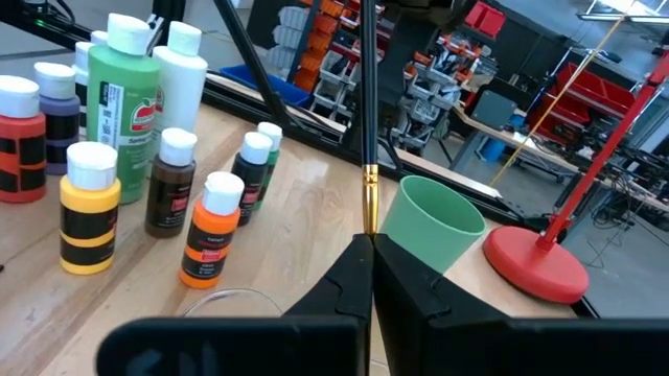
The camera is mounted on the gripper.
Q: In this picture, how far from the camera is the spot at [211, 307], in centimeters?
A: 26.9 centimeters
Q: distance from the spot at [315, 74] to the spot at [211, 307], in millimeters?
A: 2264 millimeters
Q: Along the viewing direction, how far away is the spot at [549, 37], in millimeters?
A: 3822 millimeters
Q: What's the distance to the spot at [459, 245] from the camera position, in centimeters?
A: 28.7 centimeters
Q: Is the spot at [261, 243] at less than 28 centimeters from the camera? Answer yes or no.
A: No
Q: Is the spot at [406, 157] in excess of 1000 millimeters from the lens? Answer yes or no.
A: No
